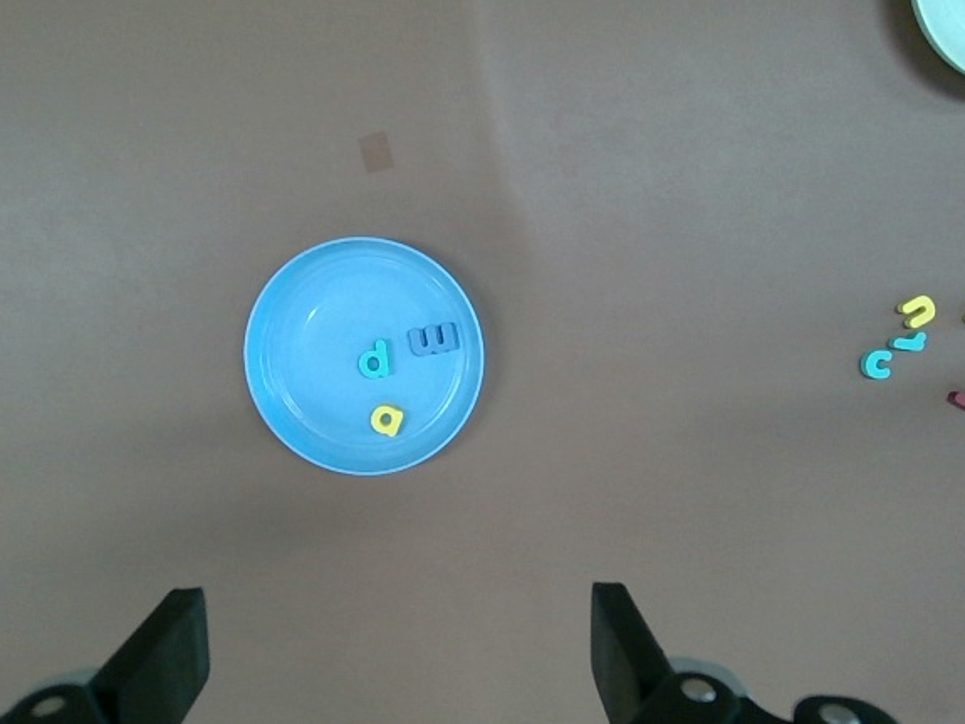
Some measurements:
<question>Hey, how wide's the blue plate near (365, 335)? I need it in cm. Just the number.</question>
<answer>19.7</answer>
